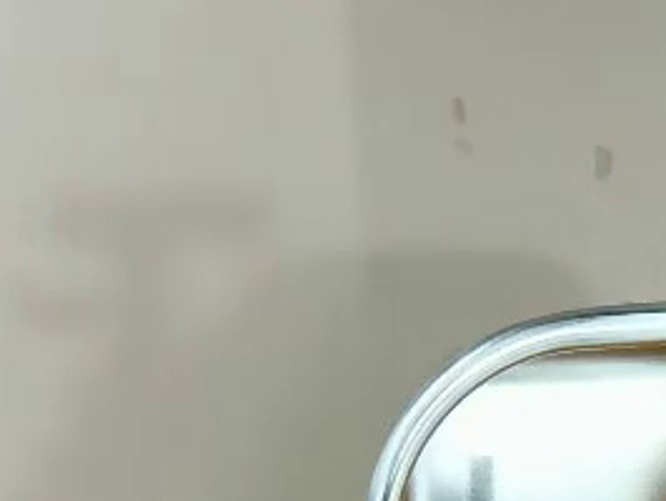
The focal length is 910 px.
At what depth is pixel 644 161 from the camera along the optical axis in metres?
0.338

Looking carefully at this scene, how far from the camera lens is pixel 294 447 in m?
0.340

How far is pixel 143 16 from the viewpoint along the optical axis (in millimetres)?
349

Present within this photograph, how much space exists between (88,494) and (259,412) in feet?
0.253

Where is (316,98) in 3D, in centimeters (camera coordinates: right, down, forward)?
(-0.7, -5.8, 34.5)

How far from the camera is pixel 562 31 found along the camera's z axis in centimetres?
34.2

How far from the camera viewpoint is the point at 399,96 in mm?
343

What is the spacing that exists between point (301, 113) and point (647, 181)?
13.5 cm

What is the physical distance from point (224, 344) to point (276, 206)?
55 mm

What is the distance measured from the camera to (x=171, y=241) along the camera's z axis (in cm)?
34.5

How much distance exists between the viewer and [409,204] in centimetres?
34.1

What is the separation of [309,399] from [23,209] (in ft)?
0.446

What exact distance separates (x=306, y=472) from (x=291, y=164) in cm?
11.7

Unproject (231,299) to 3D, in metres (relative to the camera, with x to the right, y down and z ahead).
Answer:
(-0.039, 0.018, 0.343)

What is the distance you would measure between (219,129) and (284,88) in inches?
1.14

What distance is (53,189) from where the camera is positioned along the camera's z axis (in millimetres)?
348

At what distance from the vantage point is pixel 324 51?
34.5cm

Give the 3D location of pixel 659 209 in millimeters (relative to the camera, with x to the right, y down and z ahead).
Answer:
(126, -18, 337)
